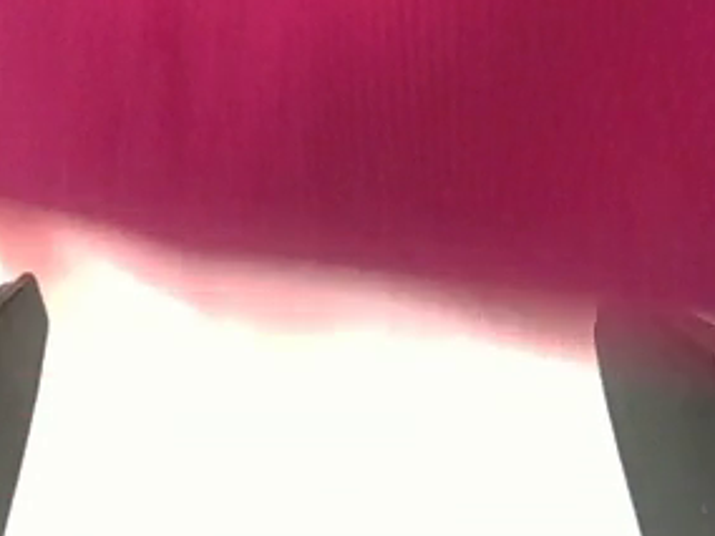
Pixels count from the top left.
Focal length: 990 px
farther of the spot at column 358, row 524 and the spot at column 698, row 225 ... The spot at column 358, row 524
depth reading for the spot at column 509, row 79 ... 145 mm
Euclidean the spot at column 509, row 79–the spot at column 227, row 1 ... 44 mm
